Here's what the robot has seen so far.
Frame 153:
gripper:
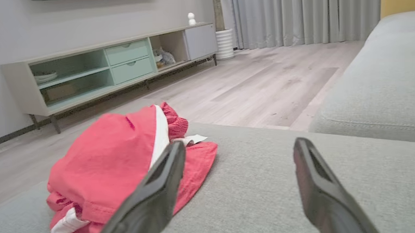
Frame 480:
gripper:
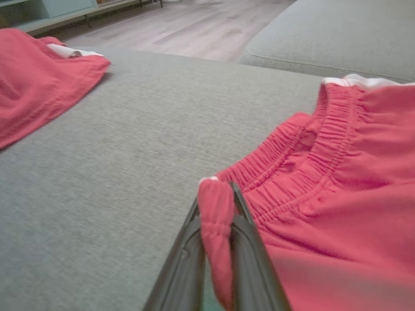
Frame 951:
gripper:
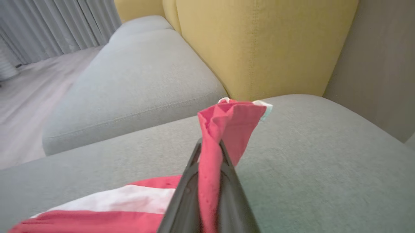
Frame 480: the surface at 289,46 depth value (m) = 0.43
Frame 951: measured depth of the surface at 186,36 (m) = 1.03
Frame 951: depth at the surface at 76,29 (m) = 2.58
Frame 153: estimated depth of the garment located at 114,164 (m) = 0.34
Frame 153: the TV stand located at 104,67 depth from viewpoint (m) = 2.15
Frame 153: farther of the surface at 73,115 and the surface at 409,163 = surface at 73,115
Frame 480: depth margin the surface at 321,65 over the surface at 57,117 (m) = 0.19
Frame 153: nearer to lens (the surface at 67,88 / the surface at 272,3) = surface at 67,88
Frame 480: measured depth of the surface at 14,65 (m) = 0.21
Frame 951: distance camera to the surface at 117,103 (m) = 0.44
